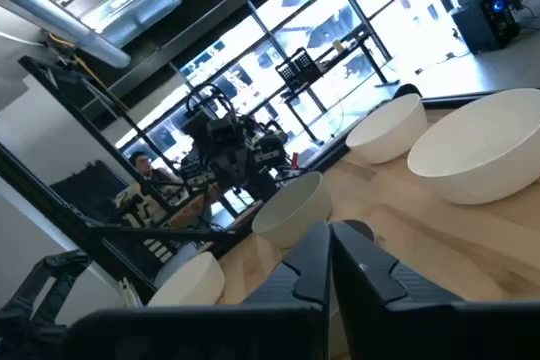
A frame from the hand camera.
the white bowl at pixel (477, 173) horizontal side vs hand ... Right.
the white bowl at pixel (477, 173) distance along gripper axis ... 20.3 cm.
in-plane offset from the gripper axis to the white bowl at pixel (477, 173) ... Right by 15.6 cm, down by 5.1 cm.
